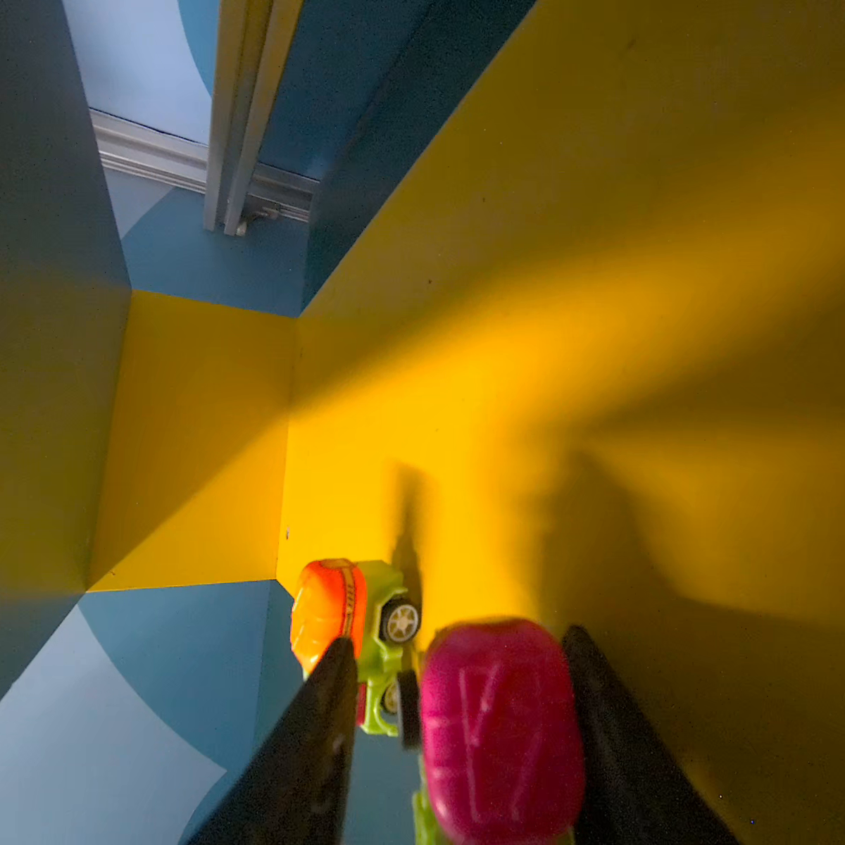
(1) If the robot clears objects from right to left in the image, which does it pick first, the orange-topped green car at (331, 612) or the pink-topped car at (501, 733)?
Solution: the pink-topped car
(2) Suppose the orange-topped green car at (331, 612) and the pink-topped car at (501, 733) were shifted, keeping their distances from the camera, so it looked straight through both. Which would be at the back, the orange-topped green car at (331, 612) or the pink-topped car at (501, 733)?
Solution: the orange-topped green car
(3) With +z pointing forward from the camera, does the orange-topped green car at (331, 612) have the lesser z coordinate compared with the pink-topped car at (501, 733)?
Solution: no
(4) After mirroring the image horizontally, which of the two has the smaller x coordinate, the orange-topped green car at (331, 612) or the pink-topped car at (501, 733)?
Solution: the pink-topped car
